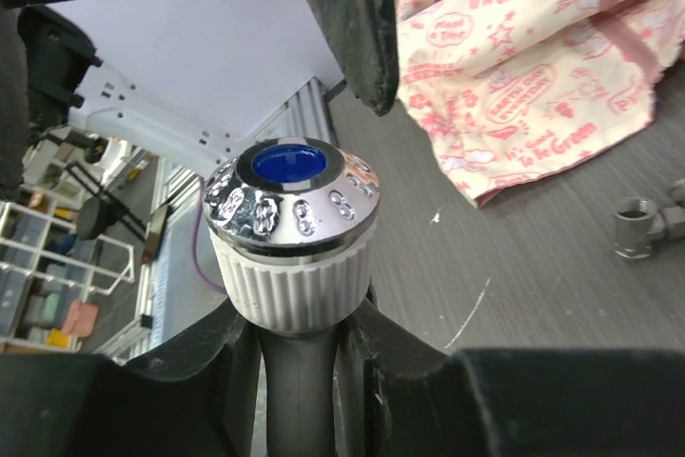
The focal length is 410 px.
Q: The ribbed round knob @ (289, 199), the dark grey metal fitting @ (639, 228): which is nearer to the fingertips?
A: The ribbed round knob.
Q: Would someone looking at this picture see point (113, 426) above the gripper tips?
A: No.
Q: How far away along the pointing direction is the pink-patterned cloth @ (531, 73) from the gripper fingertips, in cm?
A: Approx. 33.0 centimetres.
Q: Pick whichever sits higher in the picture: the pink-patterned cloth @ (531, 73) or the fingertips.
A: The pink-patterned cloth @ (531, 73).
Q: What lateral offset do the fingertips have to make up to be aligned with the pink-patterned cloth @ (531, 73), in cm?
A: Right by 24.6 centimetres.
